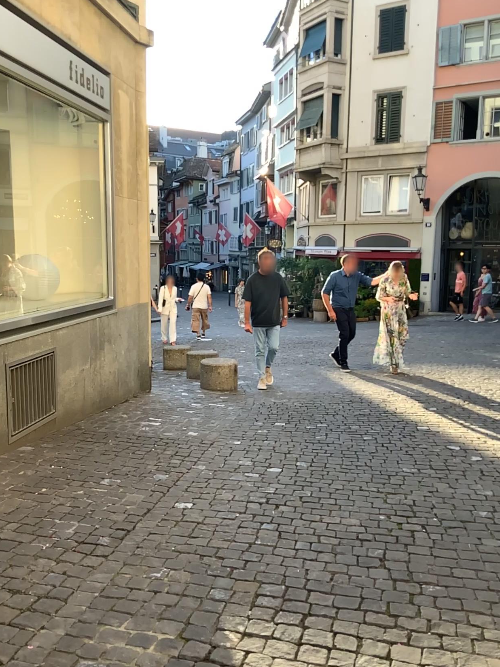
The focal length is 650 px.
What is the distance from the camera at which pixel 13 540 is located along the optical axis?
310cm

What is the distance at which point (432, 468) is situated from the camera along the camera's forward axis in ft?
15.3

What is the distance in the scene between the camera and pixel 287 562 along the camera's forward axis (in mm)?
3036

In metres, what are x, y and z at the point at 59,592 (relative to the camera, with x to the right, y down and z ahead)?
(-0.79, 1.07, 2.64)

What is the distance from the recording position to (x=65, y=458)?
14.8ft

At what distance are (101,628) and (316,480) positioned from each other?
2193 mm

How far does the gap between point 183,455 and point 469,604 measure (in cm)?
253

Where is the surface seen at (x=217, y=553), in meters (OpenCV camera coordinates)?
(-0.16, 1.06, 3.10)

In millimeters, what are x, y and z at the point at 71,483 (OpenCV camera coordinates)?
(-1119, 941, 4005)

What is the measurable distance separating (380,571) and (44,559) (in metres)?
1.55

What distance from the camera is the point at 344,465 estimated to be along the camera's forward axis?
4.69 m

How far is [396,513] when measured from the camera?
3.74 m

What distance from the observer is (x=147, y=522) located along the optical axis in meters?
3.45

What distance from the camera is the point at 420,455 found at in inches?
196

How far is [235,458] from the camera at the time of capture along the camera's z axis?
15.6ft
